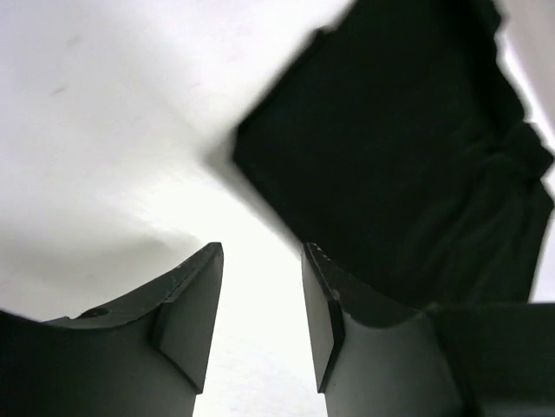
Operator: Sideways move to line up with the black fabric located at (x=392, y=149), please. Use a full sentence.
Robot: The lateral shift required before the jaws line up with the black fabric located at (x=392, y=149) is 10.9 centimeters to the right.
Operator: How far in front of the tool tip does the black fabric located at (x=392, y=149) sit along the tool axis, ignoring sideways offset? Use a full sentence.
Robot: Depth-wise, along the approach, the black fabric located at (x=392, y=149) lies in front of the fingers by 14.5 centimeters.
